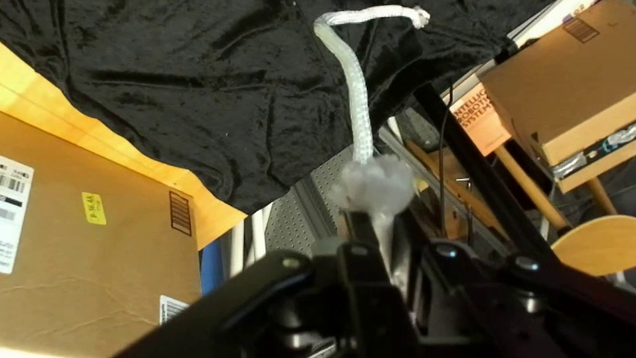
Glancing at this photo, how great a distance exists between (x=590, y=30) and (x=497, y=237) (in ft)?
3.573

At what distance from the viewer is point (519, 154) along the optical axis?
1522 mm

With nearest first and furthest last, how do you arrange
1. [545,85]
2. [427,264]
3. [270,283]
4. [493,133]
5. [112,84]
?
[270,283]
[427,264]
[112,84]
[545,85]
[493,133]

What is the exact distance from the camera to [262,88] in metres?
0.653

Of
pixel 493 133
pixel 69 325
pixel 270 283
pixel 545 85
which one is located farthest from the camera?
pixel 493 133

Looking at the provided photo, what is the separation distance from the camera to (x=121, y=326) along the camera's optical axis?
0.522m

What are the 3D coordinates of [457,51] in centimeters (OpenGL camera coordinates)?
(19.3, 17.9, -68.4)

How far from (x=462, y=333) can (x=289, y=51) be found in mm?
557

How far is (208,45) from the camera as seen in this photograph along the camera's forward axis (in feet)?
1.934

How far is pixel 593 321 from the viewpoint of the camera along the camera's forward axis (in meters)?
0.113

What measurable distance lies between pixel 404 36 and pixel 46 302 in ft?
1.739

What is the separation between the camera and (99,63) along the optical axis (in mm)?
569

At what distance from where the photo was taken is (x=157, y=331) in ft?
0.312

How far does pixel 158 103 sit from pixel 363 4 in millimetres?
294

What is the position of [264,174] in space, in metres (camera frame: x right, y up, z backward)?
(-0.086, 0.007, -0.763)

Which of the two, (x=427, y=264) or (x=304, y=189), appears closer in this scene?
(x=427, y=264)

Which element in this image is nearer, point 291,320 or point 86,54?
point 291,320

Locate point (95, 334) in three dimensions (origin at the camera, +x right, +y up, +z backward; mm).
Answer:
(-230, -161, -493)

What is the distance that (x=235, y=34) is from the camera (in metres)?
0.587

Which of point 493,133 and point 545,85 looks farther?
point 493,133

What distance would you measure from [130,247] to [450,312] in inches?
21.77

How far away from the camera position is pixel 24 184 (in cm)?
53.7

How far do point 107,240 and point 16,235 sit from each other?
0.107m
